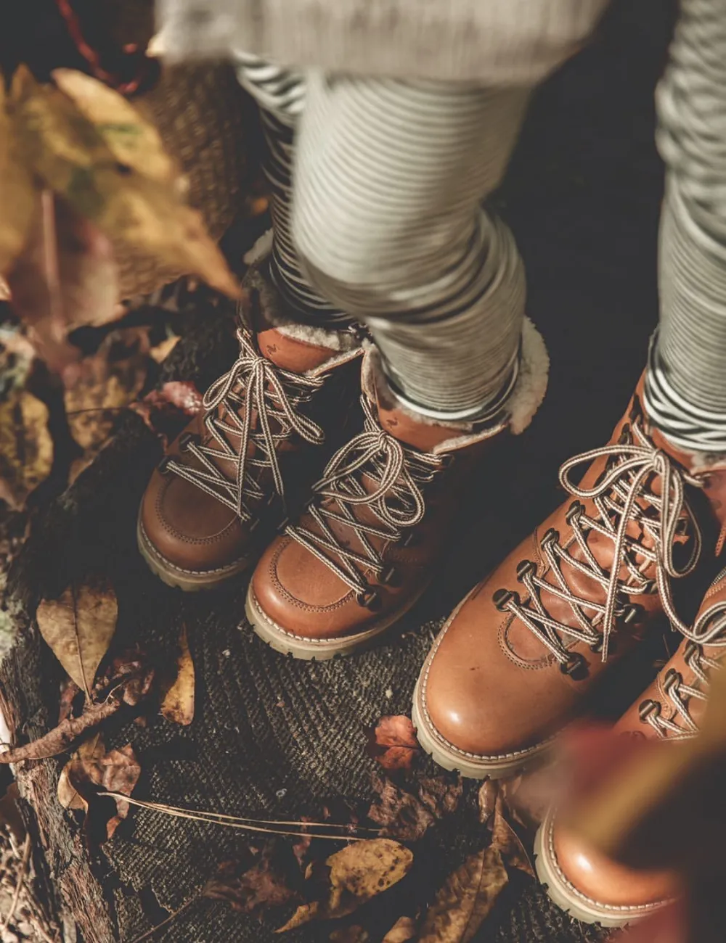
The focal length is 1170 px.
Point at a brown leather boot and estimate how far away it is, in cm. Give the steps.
Position in the image: (365, 529)
Endpoints: (280, 651), (533, 328)
Size in pixels = sqrt((533 - 280)**2 + (651 - 328)**2) = 410 px
True size ~ 22.5 cm
Depth = focal length * true size / size in pixels = 1170 * 22.5 / 410 = 64.2 cm
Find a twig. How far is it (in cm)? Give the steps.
Position in the image: (239, 820)
Endpoints: (97, 794), (377, 833)
Size in pixels = sqrt((377 - 97)**2 + (833 - 794)**2) = 283 px
True size ~ 15.1 cm
Depth = focal length * true size / size in pixels = 1170 * 15.1 / 283 = 62.4 cm
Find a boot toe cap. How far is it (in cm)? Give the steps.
Position in the image: (189, 526)
Endpoints: (144, 493), (237, 561)
Size in pixels = sqrt((237 - 144)**2 + (561 - 493)**2) = 115 px
True size ~ 6.5 cm
Depth = focal length * true size / size in pixels = 1170 * 6.5 / 115 = 66.1 cm
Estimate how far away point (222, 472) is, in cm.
66.3
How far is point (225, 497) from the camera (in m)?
0.66
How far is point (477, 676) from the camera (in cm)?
62.2
